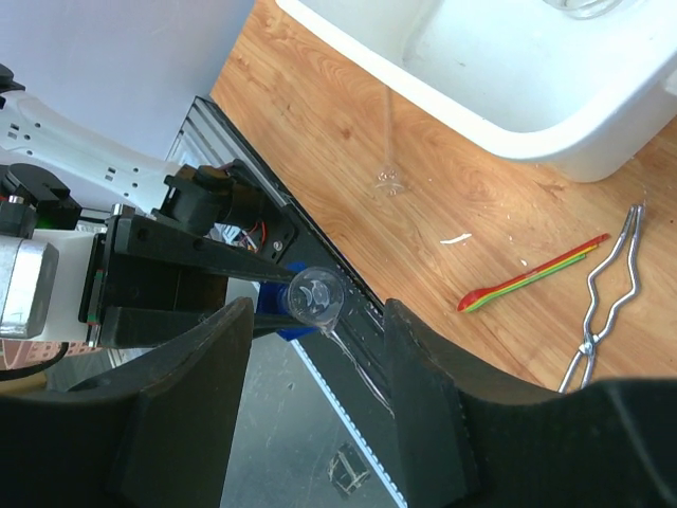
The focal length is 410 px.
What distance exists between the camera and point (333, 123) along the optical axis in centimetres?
55.1

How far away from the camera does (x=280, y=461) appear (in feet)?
1.80

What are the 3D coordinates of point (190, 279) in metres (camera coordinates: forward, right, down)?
(0.262, -0.092, 0.018)

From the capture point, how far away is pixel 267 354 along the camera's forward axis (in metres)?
0.59

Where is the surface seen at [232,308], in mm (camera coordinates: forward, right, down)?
(128, -32, 18)

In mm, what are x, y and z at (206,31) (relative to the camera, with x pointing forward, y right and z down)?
(715, -225, -386)

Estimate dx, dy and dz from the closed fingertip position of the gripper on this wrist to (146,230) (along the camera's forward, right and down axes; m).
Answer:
(0.071, -0.095, -0.031)

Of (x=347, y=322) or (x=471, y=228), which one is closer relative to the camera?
(x=471, y=228)

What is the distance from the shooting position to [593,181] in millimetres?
342

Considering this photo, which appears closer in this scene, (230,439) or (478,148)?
(230,439)

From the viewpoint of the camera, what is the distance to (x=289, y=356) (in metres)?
0.56

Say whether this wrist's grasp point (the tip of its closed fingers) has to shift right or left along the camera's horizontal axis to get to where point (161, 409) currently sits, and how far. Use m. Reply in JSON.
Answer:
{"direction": "left", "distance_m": 0.024}

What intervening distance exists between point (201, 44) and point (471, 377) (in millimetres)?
804

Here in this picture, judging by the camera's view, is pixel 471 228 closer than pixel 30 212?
No

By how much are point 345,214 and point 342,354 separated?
173mm

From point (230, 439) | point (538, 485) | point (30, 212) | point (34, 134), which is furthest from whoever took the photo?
point (34, 134)

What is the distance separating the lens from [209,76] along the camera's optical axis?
773 millimetres

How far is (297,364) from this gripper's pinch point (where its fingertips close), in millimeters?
420

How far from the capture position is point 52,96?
650mm

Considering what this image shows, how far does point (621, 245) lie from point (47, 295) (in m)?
0.39

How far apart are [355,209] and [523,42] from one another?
24.7cm

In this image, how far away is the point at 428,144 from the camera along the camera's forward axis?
0.45 meters

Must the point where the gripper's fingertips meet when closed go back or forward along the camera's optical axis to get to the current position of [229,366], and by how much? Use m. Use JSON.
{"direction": "back", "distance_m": 0.033}

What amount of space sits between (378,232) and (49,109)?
396 mm

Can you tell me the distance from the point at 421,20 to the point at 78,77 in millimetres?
544

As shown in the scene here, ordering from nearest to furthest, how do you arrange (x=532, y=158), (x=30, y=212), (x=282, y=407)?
(x=30, y=212), (x=532, y=158), (x=282, y=407)

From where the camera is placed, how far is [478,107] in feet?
1.38
